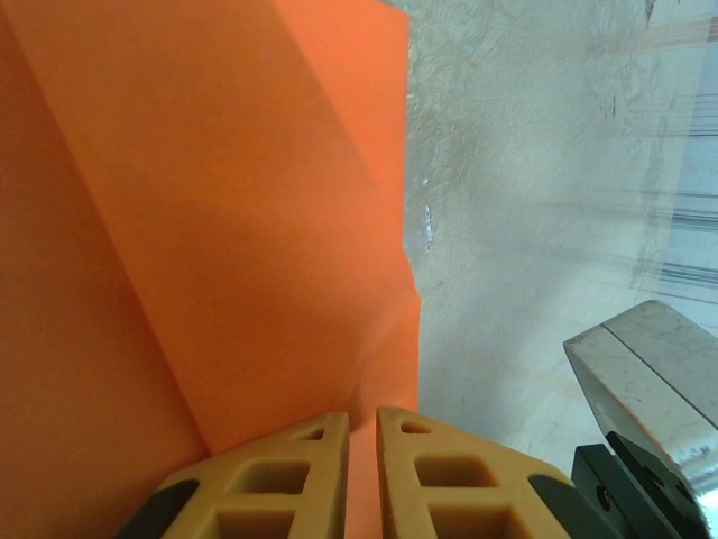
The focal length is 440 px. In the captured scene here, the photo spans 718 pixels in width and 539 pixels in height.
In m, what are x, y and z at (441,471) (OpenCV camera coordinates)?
(0.014, 0.034, 0.072)

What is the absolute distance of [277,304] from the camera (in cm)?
7.5

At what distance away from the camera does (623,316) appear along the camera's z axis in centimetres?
9.7

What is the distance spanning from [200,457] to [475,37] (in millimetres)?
116

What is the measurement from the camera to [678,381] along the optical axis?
79 mm

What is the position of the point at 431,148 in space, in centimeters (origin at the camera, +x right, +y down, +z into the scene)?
(1.9, -2.9, 10.8)

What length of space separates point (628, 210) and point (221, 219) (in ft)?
1.092

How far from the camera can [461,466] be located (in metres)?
0.072

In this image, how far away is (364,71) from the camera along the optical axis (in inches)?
3.20

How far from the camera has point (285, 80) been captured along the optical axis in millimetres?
69

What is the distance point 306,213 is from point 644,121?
31.8 cm

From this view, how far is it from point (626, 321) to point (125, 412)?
9.8 cm

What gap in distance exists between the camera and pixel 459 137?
0.384 ft

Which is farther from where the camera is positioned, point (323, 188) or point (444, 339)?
point (444, 339)

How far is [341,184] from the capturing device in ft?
0.266

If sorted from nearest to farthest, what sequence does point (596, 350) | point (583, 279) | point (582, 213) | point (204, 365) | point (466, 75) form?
1. point (204, 365)
2. point (596, 350)
3. point (466, 75)
4. point (582, 213)
5. point (583, 279)

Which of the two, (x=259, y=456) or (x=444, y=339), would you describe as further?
(x=444, y=339)

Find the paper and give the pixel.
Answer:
[224, 224]
